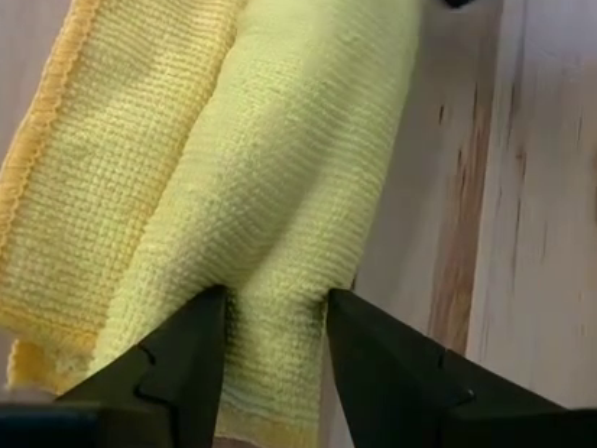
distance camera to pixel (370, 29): 11.7 centimetres
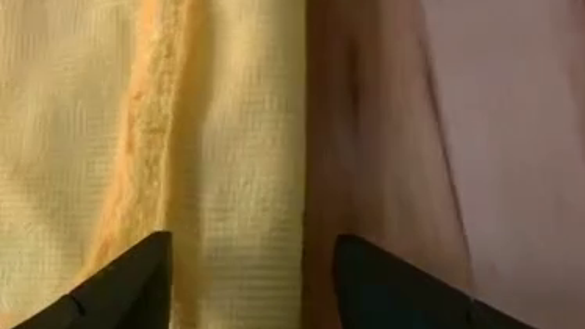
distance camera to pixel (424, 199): 12.2 centimetres
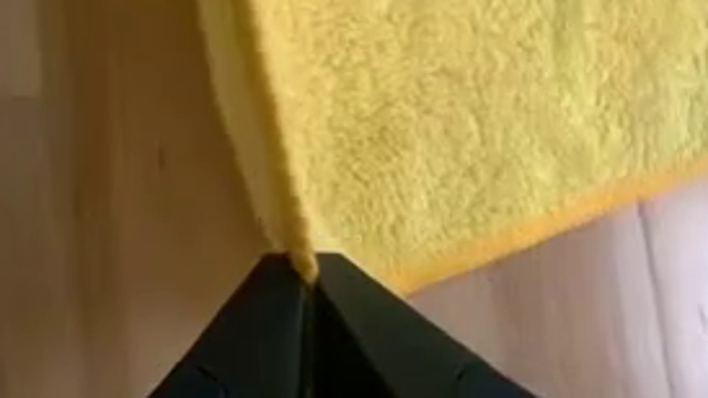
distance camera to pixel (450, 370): 7.6 centimetres
